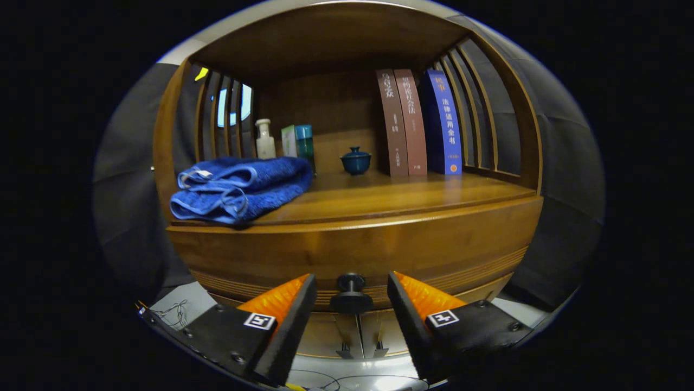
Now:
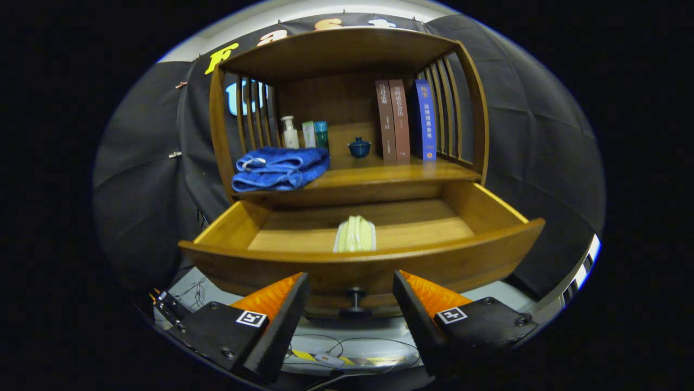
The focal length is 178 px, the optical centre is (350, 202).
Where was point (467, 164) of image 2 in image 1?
[510, 177]
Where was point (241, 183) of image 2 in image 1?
[180, 207]
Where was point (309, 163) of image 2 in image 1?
[270, 177]
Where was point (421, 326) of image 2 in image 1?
on the gripper
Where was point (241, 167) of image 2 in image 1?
[181, 183]
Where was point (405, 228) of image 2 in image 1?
hidden
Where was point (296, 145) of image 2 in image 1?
[269, 157]
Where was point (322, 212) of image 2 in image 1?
hidden
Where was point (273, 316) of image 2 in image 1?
on the gripper
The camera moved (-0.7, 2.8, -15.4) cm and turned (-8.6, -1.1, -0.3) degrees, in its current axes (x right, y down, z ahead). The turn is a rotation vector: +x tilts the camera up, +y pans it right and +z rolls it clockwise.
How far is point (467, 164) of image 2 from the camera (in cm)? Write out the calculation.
Match in image 1: (510, 177)
Lens distortion: too large to triangulate
Estimated depth ≈ 33.4 cm
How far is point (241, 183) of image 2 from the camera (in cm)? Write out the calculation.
Match in image 1: (180, 207)
Lens distortion: too large to triangulate
Estimated depth ≈ 32.0 cm
